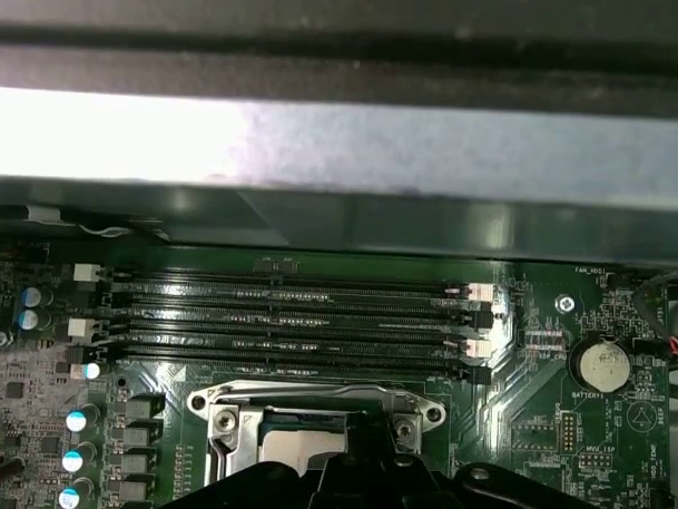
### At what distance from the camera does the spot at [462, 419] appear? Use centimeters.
Approximately 17.6 cm.

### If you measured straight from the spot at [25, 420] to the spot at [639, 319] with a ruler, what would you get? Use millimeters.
Around 253 mm, point to point.

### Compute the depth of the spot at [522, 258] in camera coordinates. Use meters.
The camera is 0.180 m from the spot at [522, 258].

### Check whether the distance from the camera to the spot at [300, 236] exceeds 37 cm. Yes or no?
no

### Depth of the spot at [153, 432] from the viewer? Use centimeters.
17.1 cm or so.

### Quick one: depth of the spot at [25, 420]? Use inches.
Looks like 6.9 in.

